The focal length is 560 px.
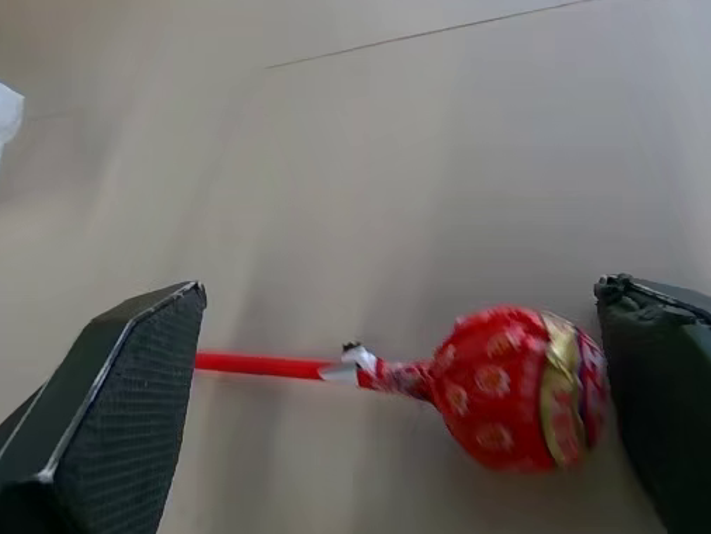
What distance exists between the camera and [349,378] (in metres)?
0.111

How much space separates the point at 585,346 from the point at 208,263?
3.89 inches

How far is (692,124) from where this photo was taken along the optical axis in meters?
0.120

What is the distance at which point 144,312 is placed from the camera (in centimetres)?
7.8

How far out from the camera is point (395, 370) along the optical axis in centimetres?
10.5

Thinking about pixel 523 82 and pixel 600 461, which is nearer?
pixel 600 461

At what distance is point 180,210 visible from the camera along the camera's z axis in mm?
168

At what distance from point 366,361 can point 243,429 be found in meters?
0.031

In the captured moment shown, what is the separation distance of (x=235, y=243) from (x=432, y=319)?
0.203ft

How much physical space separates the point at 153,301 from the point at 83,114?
175 millimetres

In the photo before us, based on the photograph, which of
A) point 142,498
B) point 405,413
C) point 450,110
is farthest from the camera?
point 450,110

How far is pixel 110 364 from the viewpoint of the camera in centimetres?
6.6

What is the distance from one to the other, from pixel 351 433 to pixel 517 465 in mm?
34

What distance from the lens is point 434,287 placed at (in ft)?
0.391

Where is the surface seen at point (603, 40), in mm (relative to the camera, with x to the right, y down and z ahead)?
(65, -60, 145)

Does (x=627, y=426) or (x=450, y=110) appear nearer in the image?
(x=627, y=426)

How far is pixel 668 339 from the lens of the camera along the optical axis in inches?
2.93

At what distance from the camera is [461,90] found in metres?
0.152

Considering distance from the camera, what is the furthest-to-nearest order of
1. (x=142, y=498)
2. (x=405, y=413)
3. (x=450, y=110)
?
(x=450, y=110) → (x=405, y=413) → (x=142, y=498)

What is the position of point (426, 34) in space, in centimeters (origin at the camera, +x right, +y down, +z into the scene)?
(2.2, -7.3, 17.2)

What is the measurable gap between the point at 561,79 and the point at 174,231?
11.5 cm

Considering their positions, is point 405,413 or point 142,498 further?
point 405,413

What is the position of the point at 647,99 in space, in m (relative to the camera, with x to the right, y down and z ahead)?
(0.068, -0.039, 0.129)
